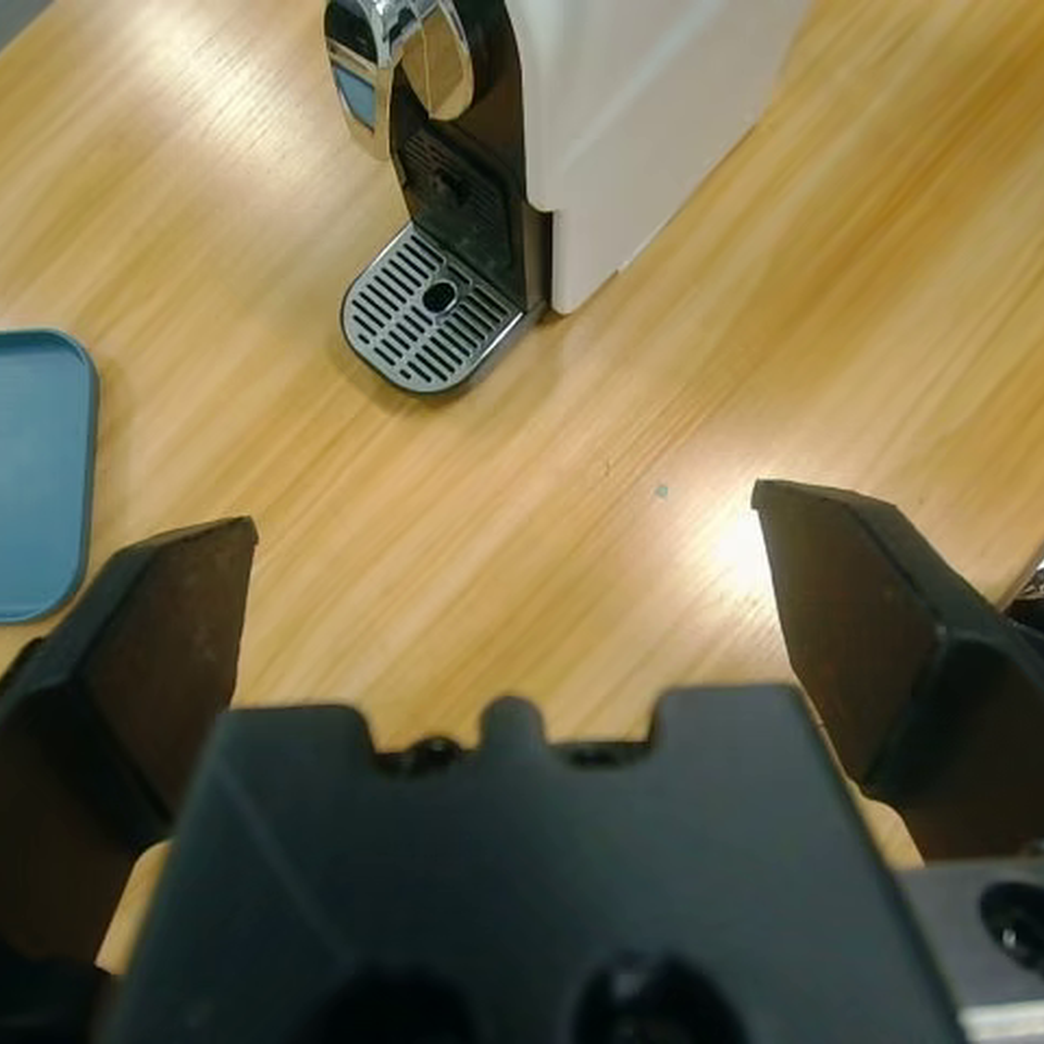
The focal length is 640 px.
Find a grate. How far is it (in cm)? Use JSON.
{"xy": [423, 320], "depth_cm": 34.5}
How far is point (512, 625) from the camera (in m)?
0.345
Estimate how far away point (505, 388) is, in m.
0.364
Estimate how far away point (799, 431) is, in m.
0.352
